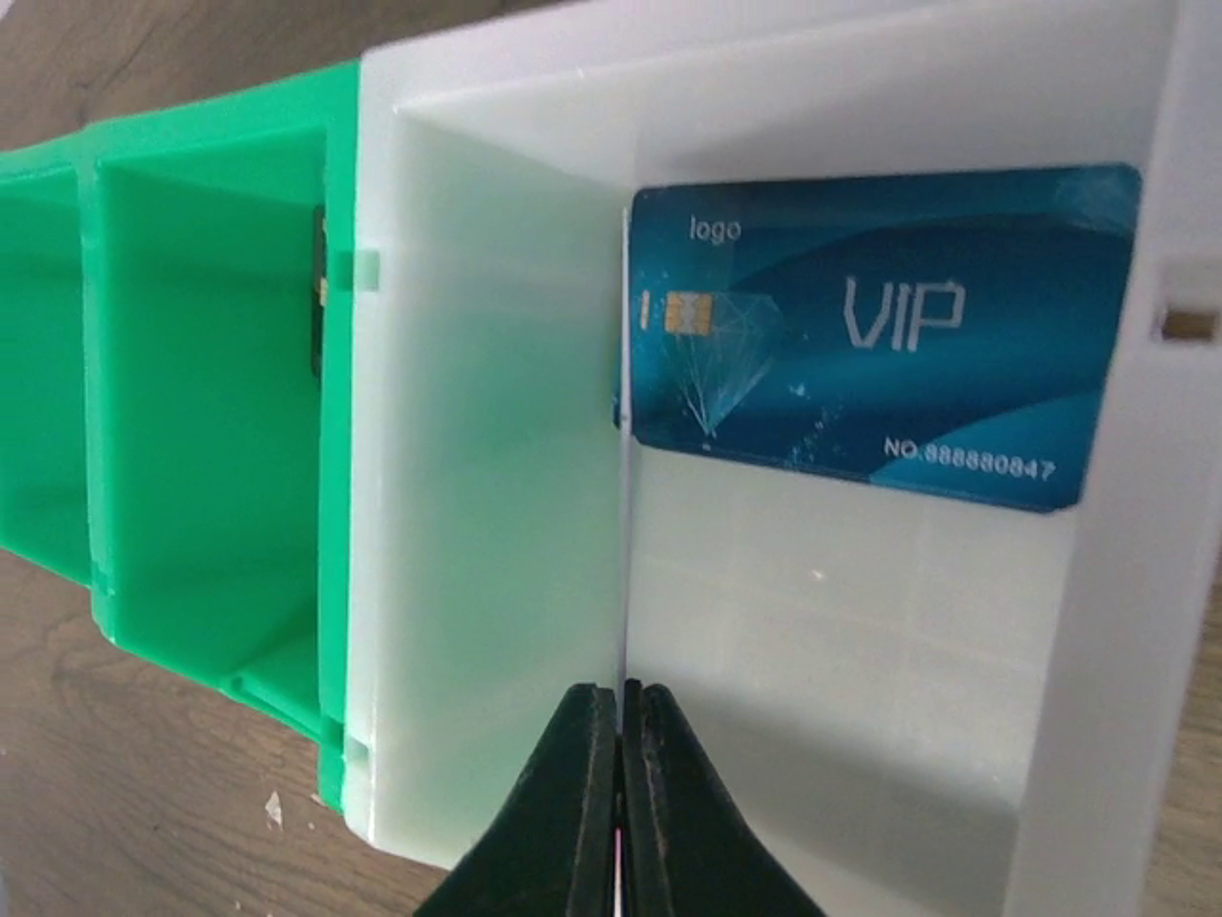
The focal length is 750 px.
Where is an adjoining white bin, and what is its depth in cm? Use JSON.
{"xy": [927, 686], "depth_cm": 15.3}
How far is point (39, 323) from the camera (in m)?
0.282
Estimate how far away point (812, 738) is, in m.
0.169
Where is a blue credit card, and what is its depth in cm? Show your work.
Pixel: (898, 329)
Opposite edges: (884, 178), (884, 484)
Size in pixels = 484 - 178 = 306 px
True size ~ 5.6 cm
Distance = focal length * true size / size in pixels = 750 * 5.6 / 306 = 13.7 cm
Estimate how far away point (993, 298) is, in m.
0.126
